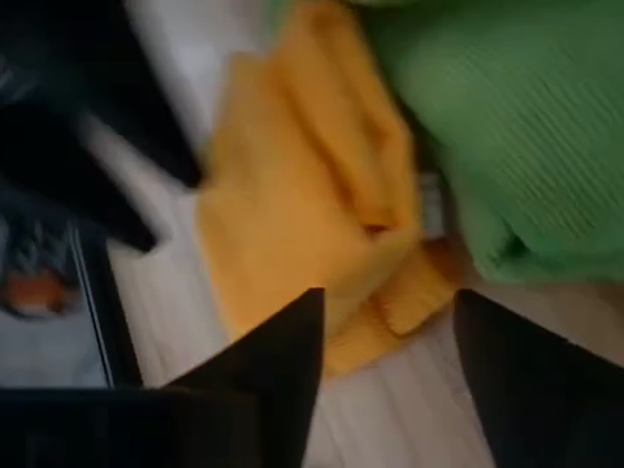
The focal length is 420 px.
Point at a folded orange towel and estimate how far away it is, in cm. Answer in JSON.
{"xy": [312, 207], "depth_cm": 12.8}
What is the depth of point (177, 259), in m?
0.275
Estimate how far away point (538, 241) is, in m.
0.102
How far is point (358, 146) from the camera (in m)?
0.123
